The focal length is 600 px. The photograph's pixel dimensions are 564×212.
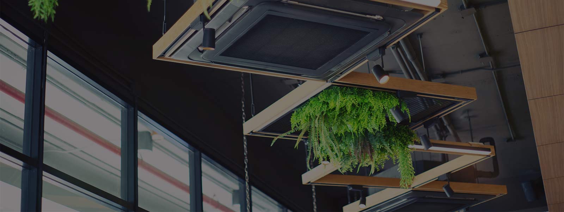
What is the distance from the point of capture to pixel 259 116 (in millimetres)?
4312

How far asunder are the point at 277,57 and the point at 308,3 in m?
0.43

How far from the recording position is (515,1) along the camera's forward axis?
112 inches

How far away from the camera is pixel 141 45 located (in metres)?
5.66

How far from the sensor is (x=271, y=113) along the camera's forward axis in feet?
13.8

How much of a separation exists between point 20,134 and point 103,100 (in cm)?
114

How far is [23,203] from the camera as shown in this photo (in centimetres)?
377

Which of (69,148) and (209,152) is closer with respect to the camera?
(69,148)

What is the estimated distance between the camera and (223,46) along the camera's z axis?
8.68ft

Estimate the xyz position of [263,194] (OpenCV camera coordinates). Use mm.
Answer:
(-262, 1220, 8266)

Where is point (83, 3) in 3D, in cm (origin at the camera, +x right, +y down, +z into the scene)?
(-159, -82, 477)

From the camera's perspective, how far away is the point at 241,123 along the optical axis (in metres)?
7.77

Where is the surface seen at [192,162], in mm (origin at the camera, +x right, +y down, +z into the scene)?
(-970, 610, 6469)

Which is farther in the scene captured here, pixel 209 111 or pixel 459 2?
pixel 209 111

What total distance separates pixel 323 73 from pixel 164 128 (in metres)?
3.09

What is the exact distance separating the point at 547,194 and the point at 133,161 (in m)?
3.81

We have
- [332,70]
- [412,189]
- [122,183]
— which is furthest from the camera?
[412,189]

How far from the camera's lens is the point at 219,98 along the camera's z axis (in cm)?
709

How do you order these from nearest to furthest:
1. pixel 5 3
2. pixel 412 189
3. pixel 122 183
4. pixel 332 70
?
pixel 332 70 < pixel 5 3 < pixel 122 183 < pixel 412 189

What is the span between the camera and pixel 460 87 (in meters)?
3.99

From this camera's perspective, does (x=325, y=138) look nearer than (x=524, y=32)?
No

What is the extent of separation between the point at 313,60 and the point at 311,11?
48 cm

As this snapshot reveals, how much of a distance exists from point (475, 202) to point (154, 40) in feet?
12.5
